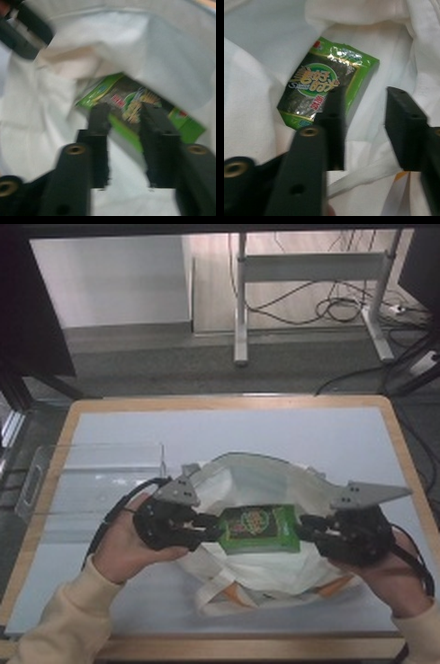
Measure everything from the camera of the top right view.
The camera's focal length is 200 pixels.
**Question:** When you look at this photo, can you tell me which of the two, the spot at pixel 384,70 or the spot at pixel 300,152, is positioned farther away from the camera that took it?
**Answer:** the spot at pixel 384,70

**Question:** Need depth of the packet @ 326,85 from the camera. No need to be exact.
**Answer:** 24 cm

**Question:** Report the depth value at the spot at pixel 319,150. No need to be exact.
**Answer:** 7 cm

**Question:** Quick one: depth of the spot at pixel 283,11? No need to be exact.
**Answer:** 22 cm

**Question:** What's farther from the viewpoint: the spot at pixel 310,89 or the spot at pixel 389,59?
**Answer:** the spot at pixel 389,59

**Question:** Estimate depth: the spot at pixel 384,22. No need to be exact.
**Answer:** 31 cm

